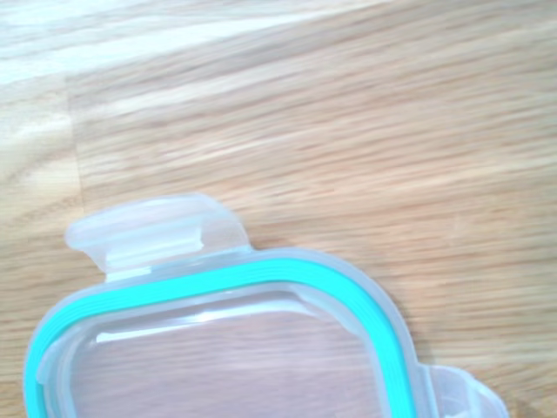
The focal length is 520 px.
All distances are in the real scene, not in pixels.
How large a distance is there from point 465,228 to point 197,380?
0.09 metres

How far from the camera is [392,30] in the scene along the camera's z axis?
5.64 inches

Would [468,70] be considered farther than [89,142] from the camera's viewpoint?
No

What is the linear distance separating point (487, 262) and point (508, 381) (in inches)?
1.30

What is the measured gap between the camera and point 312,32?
0.15 metres

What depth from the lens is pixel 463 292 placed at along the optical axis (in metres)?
0.14

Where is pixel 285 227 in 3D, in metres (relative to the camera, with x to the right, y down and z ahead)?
(0.000, 0.005, 0.155)

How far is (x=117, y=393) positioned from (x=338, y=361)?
75 mm

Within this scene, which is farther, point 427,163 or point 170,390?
point 170,390

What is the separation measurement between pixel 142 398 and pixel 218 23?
0.394 feet

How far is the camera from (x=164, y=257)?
0.541ft

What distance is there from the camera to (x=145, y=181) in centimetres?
16.5

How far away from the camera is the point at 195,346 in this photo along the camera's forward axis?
165mm

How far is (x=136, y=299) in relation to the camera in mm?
166

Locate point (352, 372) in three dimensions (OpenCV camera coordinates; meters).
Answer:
(0.019, 0.047, 0.153)

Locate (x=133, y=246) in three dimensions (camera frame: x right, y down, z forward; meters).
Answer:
(-0.049, 0.011, 0.168)

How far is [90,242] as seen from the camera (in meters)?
0.17

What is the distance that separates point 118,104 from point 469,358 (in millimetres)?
129

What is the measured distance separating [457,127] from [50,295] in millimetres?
140

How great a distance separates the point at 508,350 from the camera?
0.468ft

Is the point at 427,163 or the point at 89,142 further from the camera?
the point at 89,142
